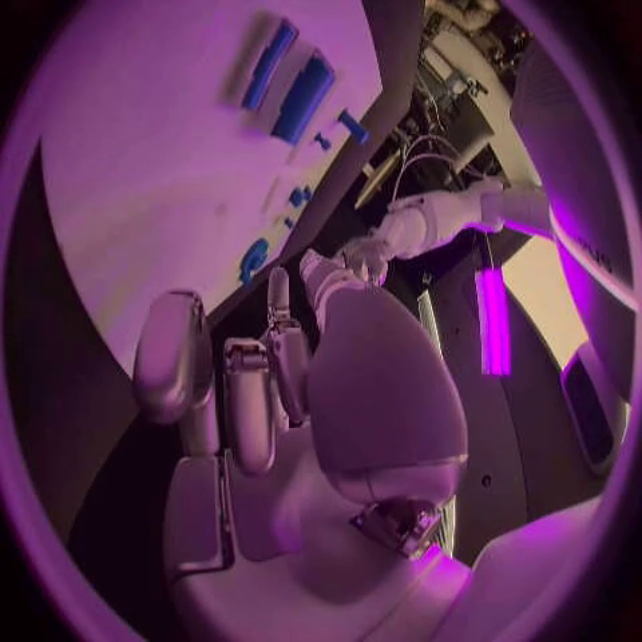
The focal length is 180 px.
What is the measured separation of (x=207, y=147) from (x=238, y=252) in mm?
168

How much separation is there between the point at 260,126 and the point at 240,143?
0.022 meters

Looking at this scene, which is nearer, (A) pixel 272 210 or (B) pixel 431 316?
(A) pixel 272 210

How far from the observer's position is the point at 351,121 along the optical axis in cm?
17.5

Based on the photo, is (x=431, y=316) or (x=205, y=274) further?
(x=431, y=316)

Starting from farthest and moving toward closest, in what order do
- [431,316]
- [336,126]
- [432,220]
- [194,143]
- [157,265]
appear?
[431,316] → [432,220] → [336,126] → [157,265] → [194,143]

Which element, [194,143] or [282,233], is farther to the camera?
[282,233]

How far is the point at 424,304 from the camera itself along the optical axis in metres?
2.758

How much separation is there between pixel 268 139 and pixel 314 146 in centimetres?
10.2

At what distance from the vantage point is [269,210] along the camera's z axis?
0.242 metres

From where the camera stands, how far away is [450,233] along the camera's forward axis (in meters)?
0.338

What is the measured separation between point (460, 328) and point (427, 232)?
2.427 metres

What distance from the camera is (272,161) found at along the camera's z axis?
0.534 ft

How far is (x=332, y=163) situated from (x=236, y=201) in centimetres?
23.9

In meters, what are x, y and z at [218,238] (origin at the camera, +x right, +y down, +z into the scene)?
(-0.114, -0.077, 0.183)

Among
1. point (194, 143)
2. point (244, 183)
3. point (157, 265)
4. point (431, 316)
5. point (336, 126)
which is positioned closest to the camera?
point (194, 143)

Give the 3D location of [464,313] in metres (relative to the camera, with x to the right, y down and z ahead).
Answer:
(2.071, -0.084, 2.016)

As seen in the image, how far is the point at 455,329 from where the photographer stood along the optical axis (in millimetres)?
2086

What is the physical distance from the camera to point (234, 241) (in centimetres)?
22.0

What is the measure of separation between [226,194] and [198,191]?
36mm

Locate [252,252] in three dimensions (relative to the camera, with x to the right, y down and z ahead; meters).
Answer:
(-0.107, -0.091, 0.278)

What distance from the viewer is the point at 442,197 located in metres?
0.323

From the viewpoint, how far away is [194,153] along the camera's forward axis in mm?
84
